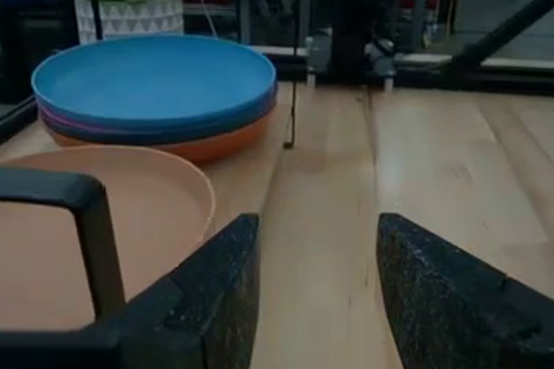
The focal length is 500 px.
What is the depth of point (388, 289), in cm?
9.7
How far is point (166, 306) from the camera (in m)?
0.066
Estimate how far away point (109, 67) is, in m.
0.461
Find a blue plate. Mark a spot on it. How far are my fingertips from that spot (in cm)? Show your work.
Where the fingertips would meet: at (328, 241), depth ≈ 11.0 cm
Blue plate: at (141, 84), depth ≈ 45.8 cm
Ahead = object depth - fingertip depth = 45.8 - 11.0 = 34.8 cm
Right of the fingertips ≈ -13.7 cm
Down from the fingertips ≈ -8.2 cm
Straight-line distance = sqrt(ahead^2 + right^2 + down^2) = sqrt(34.8^2 + (-13.7)^2 + (-8.2)^2) = 38.3 cm
